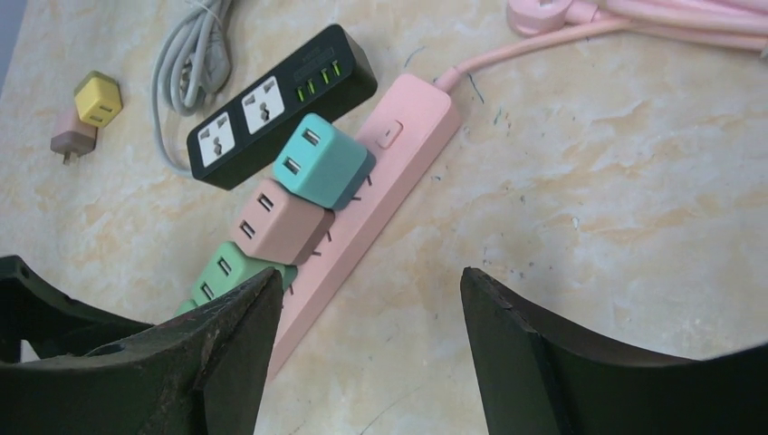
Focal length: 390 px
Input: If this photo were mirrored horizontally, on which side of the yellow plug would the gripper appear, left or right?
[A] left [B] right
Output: A
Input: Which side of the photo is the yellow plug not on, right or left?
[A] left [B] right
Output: B
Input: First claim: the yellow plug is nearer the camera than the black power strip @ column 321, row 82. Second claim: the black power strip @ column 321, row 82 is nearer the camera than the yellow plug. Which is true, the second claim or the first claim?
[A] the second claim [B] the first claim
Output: A
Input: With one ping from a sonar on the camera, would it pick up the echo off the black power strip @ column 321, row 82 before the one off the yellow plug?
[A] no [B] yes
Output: B
